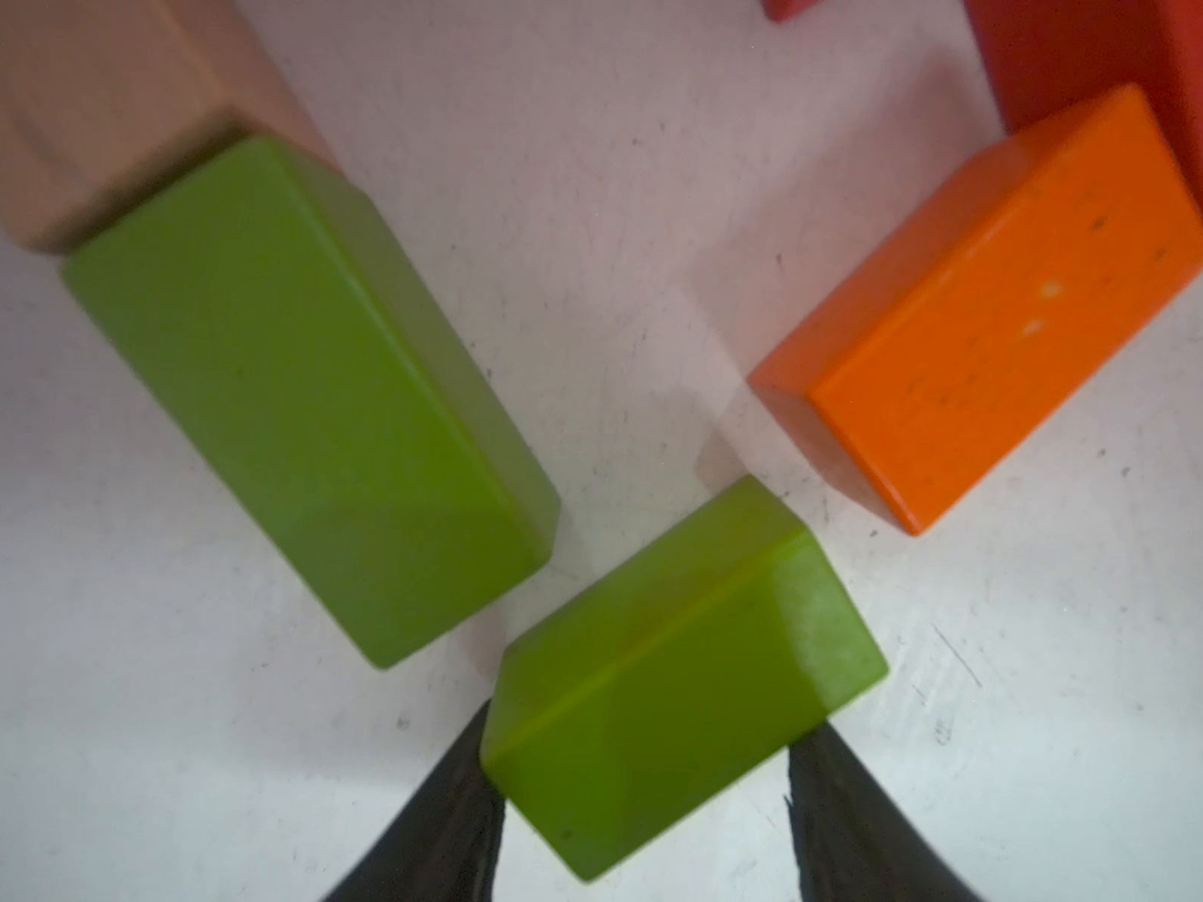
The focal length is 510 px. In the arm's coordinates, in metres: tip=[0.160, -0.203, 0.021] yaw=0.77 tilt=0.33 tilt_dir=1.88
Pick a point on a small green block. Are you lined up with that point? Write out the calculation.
Small green block: pixel (683, 678)
Going straight down, the gripper lands at: (641, 728)
Gap right in the image ~ 0.005 m
Gap up in the image ~ 0.018 m
Image right, in the arm's axes = (cos(yaw), sin(yaw)) = (cos(0.77), sin(0.77)) = (0.718, 0.696)
Image up, in the arm's axes = (-sin(yaw), cos(yaw)) = (-0.696, 0.718)
Move = gap right * image right + gap up * image up = 0.005 * (0.718, 0.696) + 0.018 * (-0.696, 0.718) = (-0.009, 0.016) m
New position = tip + move = (0.160, -0.203) + (-0.009, 0.016) = (0.151, -0.187) m
Distance to move = sqrt((-0.009)**2 + 0.016**2) = 0.018 m
Lined up (within 0.02 m)? 0.018 < 0.02, so yes
